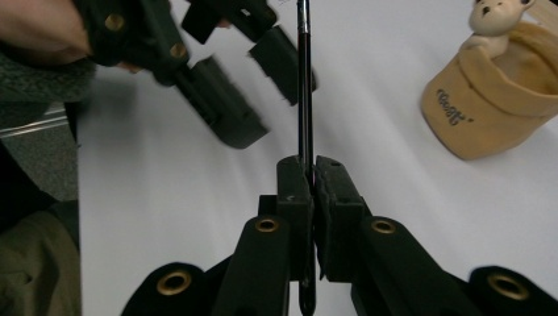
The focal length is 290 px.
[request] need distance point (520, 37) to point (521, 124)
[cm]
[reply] Estimated: 7.1cm.
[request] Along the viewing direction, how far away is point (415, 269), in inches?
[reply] The depth is 2.0in.
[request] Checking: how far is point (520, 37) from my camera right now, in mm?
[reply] 210mm from the camera.
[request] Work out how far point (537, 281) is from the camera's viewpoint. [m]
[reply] About 0.189m.
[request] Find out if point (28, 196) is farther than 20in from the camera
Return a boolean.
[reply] False
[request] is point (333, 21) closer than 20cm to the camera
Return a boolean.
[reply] False
